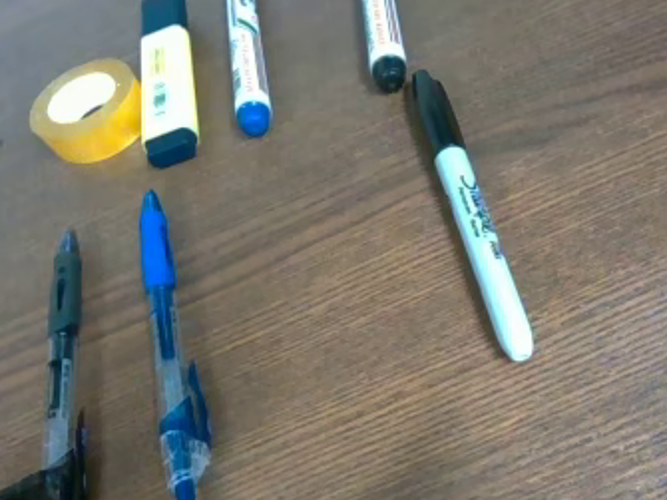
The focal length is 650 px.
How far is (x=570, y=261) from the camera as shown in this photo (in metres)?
0.212

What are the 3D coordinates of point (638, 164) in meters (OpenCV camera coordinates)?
(0.110, -0.031, 0.225)

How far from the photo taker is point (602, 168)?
0.229 m

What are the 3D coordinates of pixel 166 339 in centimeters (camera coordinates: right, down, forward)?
(-6.0, 3.3, 23.9)

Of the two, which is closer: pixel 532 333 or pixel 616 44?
pixel 532 333

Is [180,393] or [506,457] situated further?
[180,393]

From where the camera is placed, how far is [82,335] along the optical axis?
264mm

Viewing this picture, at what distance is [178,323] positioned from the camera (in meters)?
0.251

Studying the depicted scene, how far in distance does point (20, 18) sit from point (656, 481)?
1.461ft

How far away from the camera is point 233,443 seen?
0.215 metres

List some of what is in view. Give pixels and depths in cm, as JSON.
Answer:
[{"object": "black pen", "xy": [62, 351], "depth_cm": 25.5}, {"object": "blue pen", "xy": [166, 359], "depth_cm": 23.5}]

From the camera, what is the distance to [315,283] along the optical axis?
241mm

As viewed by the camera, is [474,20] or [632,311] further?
[474,20]

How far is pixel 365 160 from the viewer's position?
269 millimetres

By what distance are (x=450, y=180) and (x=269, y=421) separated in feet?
0.349

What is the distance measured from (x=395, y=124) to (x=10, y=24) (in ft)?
0.970

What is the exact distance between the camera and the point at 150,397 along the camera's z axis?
23.7 centimetres

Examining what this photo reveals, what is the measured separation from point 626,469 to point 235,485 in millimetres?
119
